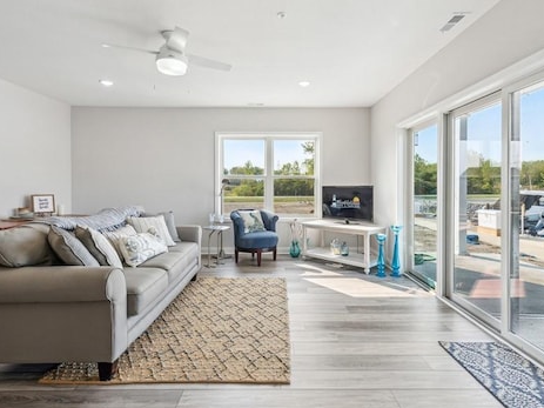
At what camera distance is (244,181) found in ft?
20.0

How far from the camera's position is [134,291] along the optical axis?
2300mm

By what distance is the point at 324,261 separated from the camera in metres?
5.37

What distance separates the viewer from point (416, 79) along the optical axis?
12.7 ft

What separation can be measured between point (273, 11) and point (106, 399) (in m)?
2.86

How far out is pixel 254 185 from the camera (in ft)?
20.1

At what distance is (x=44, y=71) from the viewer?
4.01 metres

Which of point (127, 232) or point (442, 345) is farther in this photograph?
point (127, 232)

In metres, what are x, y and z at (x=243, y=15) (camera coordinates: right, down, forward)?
(-0.22, -1.52, 2.64)

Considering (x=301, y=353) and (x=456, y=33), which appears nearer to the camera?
(x=301, y=353)

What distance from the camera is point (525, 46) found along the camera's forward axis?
2202 millimetres

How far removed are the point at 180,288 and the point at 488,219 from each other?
9.75 feet

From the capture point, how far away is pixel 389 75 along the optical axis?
13.3ft

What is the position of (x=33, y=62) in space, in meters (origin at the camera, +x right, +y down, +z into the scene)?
(-2.67, -1.59, 3.73)

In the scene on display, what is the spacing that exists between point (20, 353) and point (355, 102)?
5.15 m

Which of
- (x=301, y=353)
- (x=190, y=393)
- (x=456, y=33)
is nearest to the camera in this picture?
(x=190, y=393)

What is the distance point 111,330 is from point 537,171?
2993mm

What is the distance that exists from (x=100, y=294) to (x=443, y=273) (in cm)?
321

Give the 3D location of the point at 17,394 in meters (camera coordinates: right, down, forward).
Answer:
(-1.49, 1.11, 2.00)

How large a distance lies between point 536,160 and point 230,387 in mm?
2541

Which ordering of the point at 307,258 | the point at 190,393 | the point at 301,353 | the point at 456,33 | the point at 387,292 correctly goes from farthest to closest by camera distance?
the point at 307,258 → the point at 387,292 → the point at 456,33 → the point at 301,353 → the point at 190,393

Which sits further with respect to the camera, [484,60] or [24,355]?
[484,60]

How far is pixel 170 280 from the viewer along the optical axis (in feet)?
9.91
